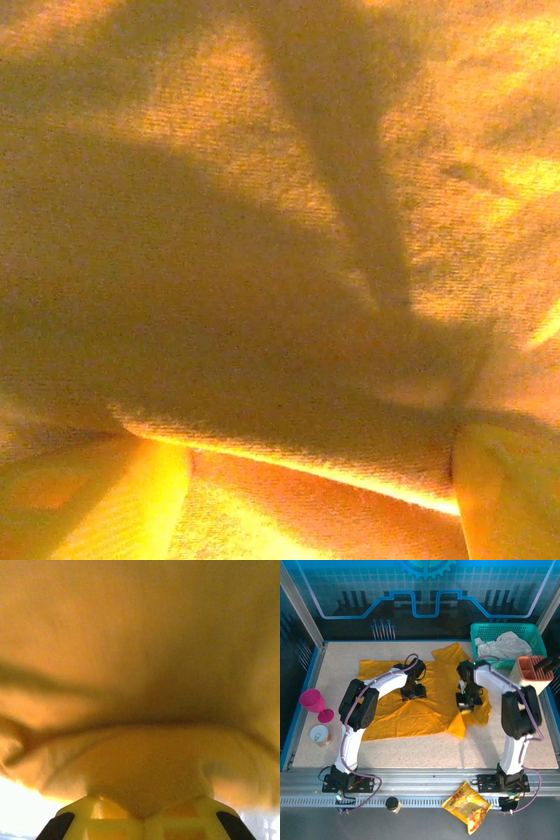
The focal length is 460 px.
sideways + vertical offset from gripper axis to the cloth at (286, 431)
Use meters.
Correction is 0.005 meters to the left and 0.008 meters up.
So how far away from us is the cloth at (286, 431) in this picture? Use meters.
Roughly 0.086 meters from the viewpoint.
